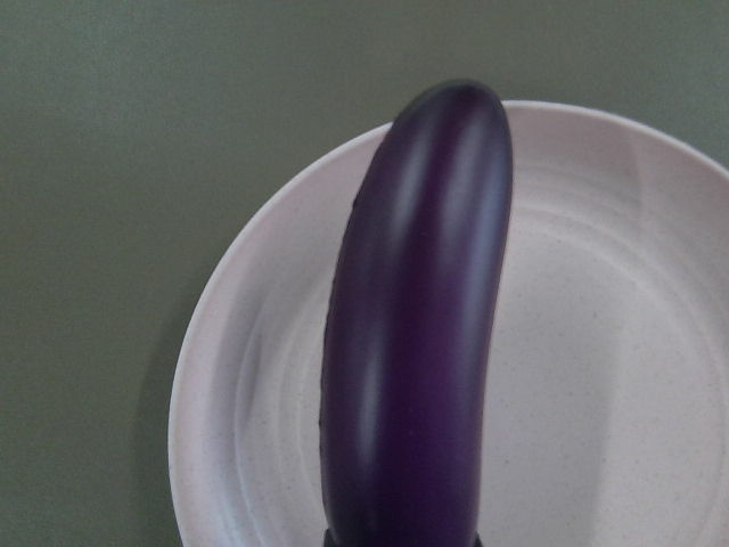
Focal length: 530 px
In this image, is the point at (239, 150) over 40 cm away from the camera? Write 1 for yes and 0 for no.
0
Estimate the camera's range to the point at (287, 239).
19.3 cm
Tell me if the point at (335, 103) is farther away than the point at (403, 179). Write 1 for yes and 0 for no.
1
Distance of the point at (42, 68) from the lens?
21.6 cm
